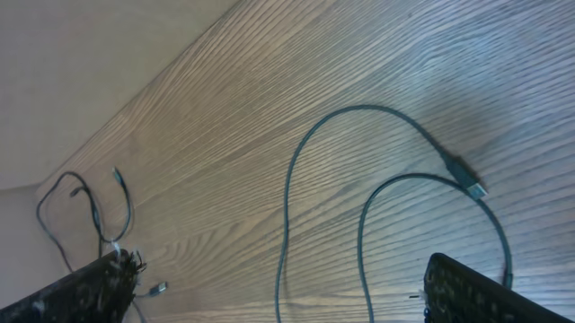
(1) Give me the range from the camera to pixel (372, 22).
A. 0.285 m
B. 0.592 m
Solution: A
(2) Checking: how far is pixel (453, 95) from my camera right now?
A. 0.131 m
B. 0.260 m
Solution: B
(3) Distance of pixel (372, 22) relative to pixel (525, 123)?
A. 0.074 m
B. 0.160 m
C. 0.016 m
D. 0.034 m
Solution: B
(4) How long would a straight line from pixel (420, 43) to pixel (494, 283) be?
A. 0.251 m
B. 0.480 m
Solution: A
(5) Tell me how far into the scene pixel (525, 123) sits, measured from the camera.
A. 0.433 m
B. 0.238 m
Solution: B
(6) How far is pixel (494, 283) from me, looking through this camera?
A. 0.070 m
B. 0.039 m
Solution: A
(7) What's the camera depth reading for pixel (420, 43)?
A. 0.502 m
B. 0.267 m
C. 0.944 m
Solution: B
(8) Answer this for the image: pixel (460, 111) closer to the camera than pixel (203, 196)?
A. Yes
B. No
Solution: A
